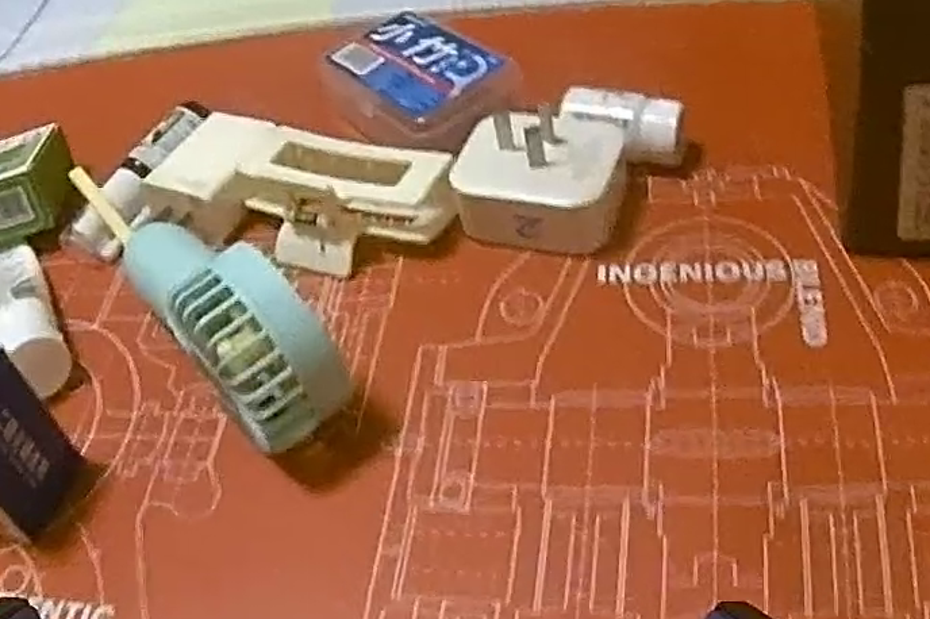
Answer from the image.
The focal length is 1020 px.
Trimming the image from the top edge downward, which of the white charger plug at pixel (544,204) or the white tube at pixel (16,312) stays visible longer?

the white tube

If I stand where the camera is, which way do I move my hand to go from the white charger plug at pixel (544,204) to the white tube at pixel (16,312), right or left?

left

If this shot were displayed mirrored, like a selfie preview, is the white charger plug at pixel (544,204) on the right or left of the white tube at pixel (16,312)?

left

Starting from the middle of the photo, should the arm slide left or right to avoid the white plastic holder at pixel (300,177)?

right

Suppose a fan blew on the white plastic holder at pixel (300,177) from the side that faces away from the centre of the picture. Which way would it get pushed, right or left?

right

